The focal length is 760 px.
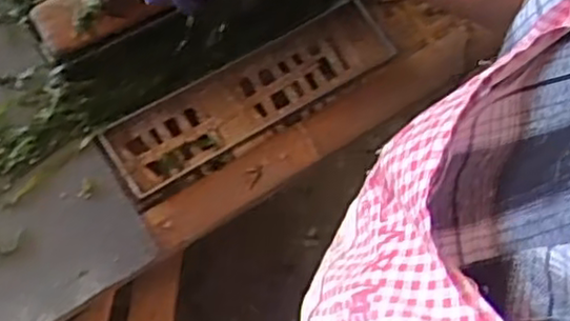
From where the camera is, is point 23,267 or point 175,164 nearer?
point 23,267

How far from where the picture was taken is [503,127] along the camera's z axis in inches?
13.08

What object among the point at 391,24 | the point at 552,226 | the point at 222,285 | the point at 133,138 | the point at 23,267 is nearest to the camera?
the point at 552,226

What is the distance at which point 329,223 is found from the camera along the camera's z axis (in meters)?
1.539

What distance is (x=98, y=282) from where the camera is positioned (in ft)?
1.767

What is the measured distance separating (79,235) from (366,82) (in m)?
0.261

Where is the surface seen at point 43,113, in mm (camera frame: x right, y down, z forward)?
(-185, -36, 578)

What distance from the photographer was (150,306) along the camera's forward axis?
602 mm

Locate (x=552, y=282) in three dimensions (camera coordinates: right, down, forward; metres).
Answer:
(0.096, 0.044, 0.277)

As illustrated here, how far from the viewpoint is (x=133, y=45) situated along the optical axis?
23.85 inches

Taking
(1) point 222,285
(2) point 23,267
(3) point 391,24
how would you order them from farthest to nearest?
(1) point 222,285, (3) point 391,24, (2) point 23,267

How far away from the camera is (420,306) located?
33.1 centimetres

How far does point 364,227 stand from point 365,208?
0.010 m

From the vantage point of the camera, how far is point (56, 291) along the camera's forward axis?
53.8 cm

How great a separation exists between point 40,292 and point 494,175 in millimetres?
350

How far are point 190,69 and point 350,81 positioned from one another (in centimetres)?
13.2

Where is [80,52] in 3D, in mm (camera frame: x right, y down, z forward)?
(-162, -86, 597)

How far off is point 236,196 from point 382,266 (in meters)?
0.247

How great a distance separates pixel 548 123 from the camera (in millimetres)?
310

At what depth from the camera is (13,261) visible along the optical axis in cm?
54.3

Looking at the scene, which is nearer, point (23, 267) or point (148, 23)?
point (23, 267)

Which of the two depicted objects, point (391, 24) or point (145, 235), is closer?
point (145, 235)

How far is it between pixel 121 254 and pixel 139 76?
14.7 centimetres
